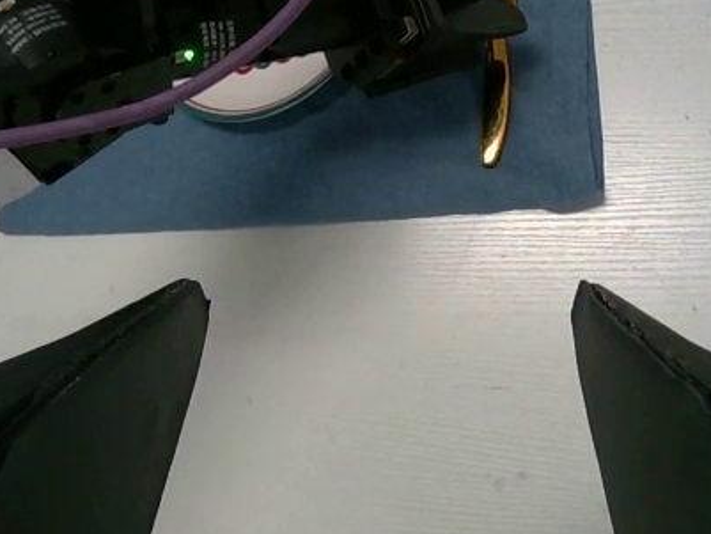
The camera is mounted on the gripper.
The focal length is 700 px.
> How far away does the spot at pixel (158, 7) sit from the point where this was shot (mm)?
approximately 305 mm
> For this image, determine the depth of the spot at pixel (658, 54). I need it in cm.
approximately 40.4 cm
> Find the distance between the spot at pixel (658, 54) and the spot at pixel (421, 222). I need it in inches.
approximately 7.2 in
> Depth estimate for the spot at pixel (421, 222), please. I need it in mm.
approximately 452 mm
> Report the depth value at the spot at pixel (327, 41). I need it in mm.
approximately 365 mm
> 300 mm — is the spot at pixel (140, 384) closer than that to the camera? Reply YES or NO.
YES
